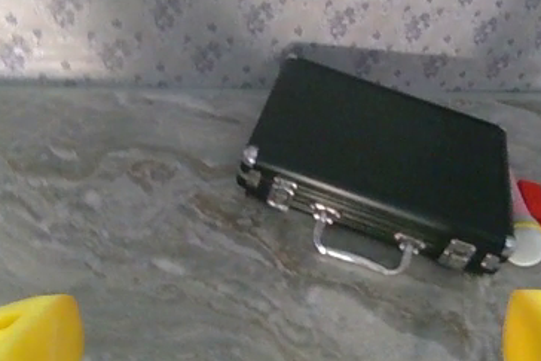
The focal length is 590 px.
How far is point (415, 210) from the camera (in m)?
0.60
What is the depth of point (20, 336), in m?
0.07
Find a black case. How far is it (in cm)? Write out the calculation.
Pixel: (355, 153)
Opposite edges: (252, 135), (511, 223)
Size in pixels = sqrt((511 - 252)^2 + (223 - 135)^2) = 274 px
True size ≈ 29.0 cm
Distance from the camera = focal length * true size / size in pixels = 590 * 29.0 / 274 = 62.4 cm
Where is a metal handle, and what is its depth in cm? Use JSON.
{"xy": [409, 245], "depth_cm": 60.5}
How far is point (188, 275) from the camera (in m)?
0.56
